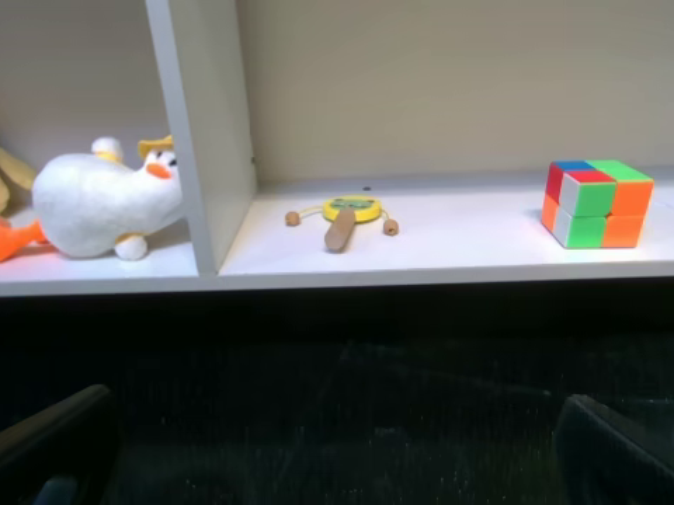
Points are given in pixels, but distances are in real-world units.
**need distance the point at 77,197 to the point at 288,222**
6.2 in

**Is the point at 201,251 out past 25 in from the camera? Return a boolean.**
False

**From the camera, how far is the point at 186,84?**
10.9 in

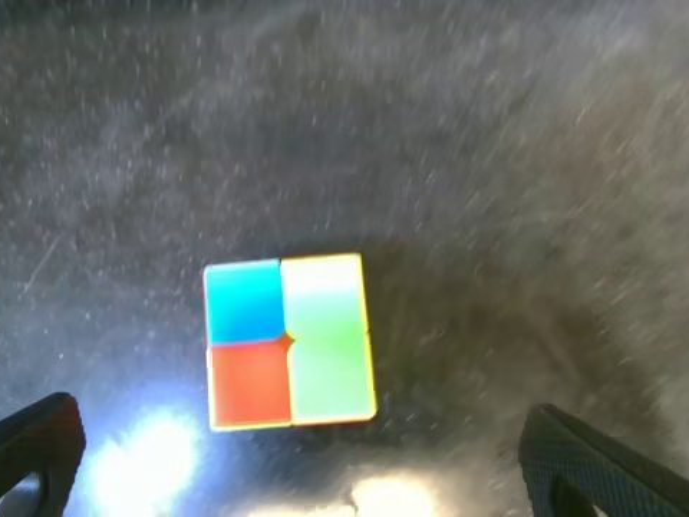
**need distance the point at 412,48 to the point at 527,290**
4.7 in

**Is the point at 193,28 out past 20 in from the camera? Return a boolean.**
False

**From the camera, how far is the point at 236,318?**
5.7 in

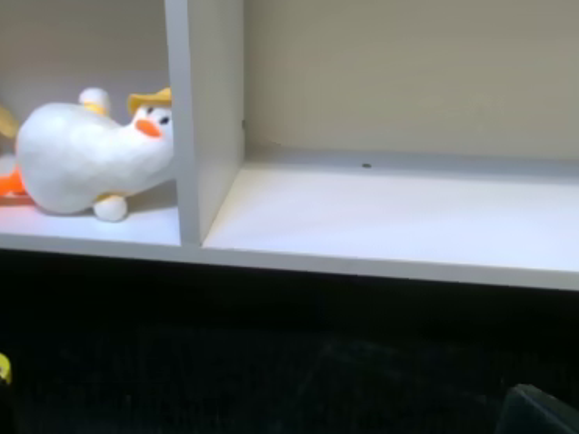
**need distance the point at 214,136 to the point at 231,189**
2.9 in

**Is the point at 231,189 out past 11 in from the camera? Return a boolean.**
True

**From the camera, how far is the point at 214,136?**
13.5 in

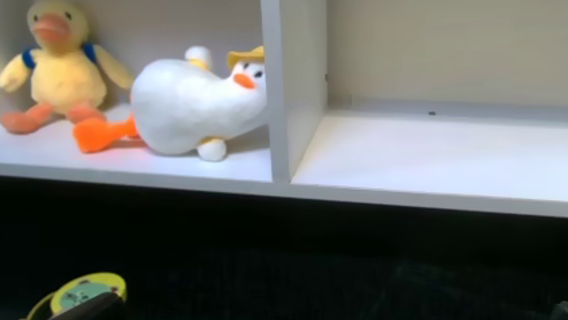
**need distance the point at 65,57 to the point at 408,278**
15.0 in

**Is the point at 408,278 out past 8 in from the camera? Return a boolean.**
True

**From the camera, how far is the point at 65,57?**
17.7 in

